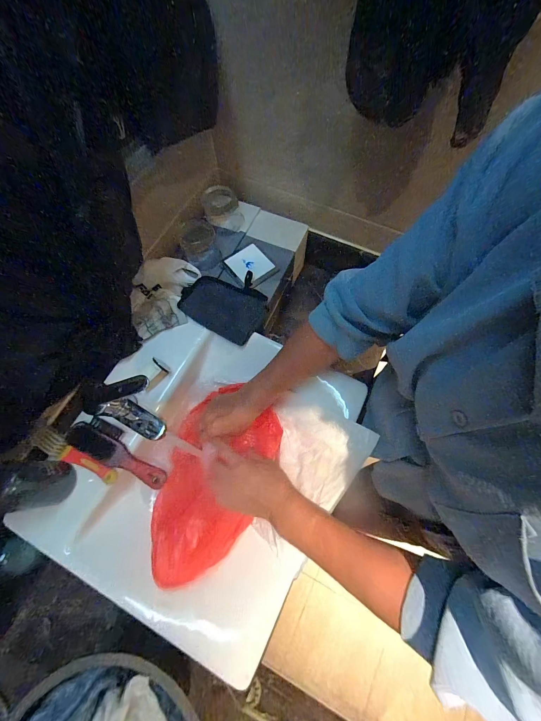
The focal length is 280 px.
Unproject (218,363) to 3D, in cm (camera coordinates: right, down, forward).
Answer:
(-9.6, 0.6, 52.1)

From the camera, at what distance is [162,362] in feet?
1.582

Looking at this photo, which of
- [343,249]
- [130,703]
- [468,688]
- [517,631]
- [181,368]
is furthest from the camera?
[343,249]

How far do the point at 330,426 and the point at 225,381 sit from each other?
211 mm

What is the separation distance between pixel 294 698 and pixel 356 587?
2.851 ft

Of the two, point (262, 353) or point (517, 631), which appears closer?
point (517, 631)

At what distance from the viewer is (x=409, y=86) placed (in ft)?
0.931

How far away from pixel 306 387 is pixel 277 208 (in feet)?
1.287

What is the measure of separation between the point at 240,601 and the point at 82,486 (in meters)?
0.296

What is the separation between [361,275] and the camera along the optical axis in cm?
34.8

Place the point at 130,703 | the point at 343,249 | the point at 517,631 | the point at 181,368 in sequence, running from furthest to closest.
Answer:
the point at 343,249, the point at 181,368, the point at 130,703, the point at 517,631

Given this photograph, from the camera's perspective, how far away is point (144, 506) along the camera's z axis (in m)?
0.459

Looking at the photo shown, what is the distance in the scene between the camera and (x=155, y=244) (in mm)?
501

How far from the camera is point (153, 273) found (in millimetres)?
506

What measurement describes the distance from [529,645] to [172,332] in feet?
1.701

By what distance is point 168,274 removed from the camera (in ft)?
1.709

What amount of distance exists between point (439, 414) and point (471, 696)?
21.1 cm

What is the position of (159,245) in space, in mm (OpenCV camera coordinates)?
(-199, -208, 506)

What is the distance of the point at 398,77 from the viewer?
0.272 metres

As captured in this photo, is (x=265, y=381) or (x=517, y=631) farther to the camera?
(x=265, y=381)

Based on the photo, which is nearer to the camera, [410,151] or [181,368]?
[410,151]

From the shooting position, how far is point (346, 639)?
2.942 feet

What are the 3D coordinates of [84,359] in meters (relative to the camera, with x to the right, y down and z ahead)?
(-0.298, -0.002, 0.449)
